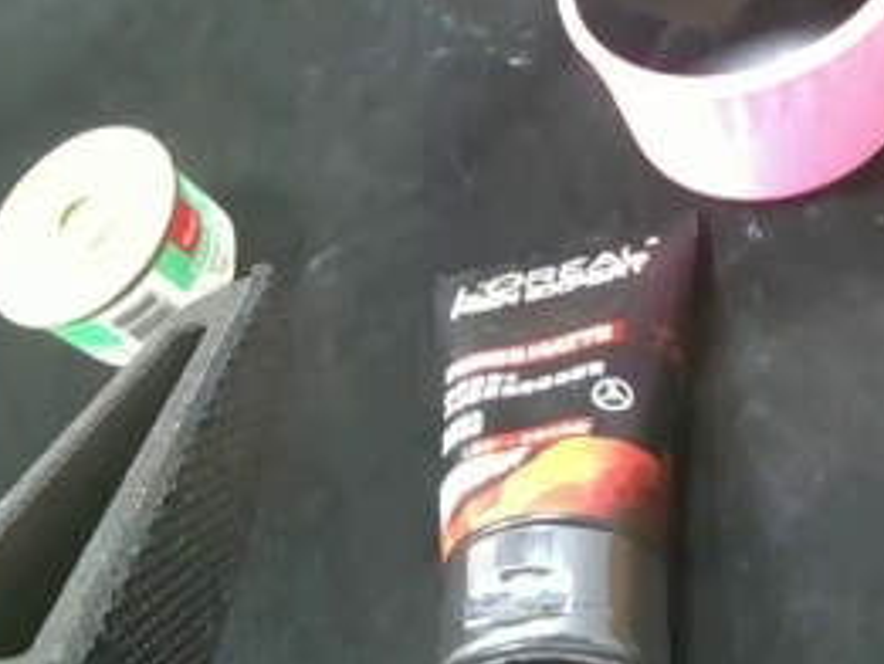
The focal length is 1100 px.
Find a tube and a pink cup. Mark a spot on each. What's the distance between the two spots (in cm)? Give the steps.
Tube: at (563, 330), depth ≈ 27.0 cm
Pink cup: at (760, 110), depth ≈ 24.8 cm
Gap across the image ≈ 6.6 cm
Depth gap = 27.0 - 24.8 = 2.2 cm
Distance = √(gap across the image² + depth gap²) = √(6.6² + 2.2²) = 7.0 cm
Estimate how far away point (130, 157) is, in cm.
32.7
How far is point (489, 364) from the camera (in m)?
0.269
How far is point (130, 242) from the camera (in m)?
0.312
